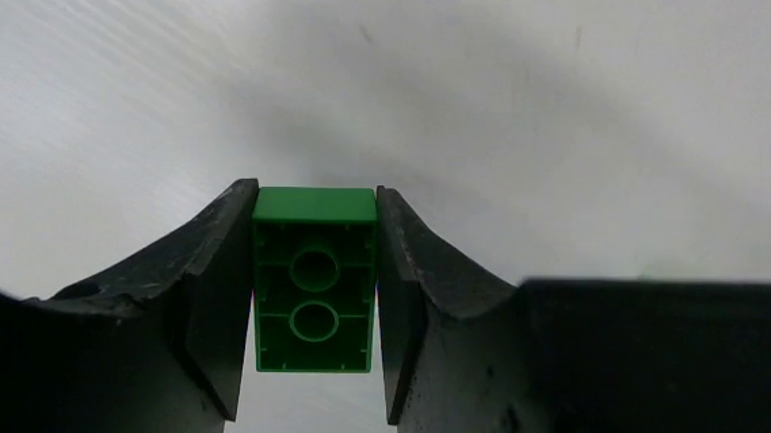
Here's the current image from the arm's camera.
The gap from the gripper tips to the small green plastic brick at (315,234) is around 0.018 metres.
